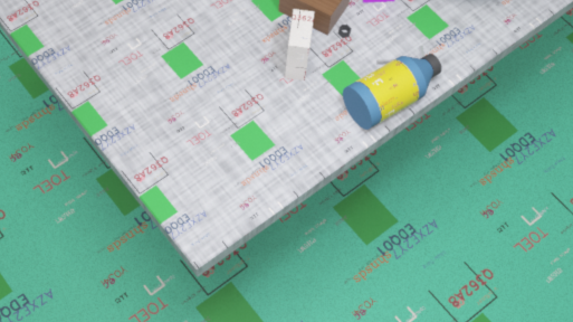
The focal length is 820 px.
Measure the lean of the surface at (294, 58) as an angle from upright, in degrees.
0°.
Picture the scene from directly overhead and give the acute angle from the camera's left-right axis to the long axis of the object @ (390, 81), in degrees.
34°.
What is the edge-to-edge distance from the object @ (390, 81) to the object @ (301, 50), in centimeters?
6 centimeters.
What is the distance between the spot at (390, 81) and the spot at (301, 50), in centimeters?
12 centimeters.
